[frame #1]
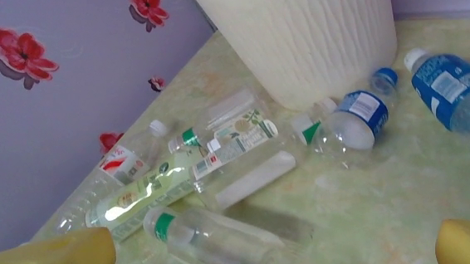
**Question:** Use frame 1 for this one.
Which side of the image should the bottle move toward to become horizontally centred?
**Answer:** left

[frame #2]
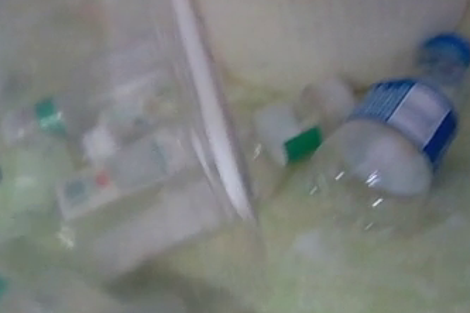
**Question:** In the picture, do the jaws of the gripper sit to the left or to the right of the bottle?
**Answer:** left

